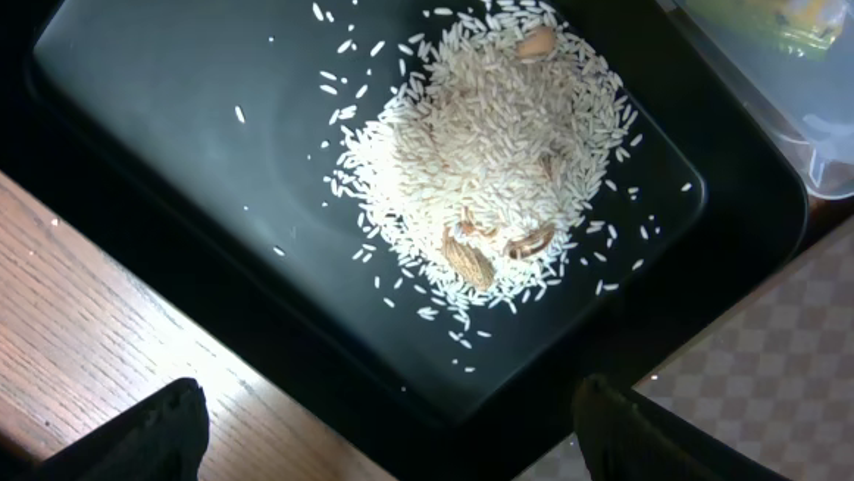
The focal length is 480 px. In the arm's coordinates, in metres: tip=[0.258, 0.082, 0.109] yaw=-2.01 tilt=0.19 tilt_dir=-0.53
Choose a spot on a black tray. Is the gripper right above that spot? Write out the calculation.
Black tray: at (453, 437)
Spot straight below the gripper: (380, 239)
Error right in the image: about 0.037 m
Error up in the image: about -0.099 m
Image right, in the arm's axes = (cos(yaw), sin(yaw)) = (cos(-2.01), sin(-2.01)) = (-0.425, -0.905)
Image up, in the arm's axes = (-sin(yaw), cos(yaw)) = (0.905, -0.425)
Move = error right * image right + error up * image up = 0.037 * (-0.425, -0.905) + (-0.099) * (0.905, -0.425) = (-0.105, 0.009) m
New position = tip + move = (0.258, 0.082) + (-0.105, 0.009) = (0.153, 0.091) m
Distance to move = sqrt((-0.105)^2 + 0.009^2) = 0.105 m
Lined up (within 0.02 m)? 0.105 >= 0.02, so no
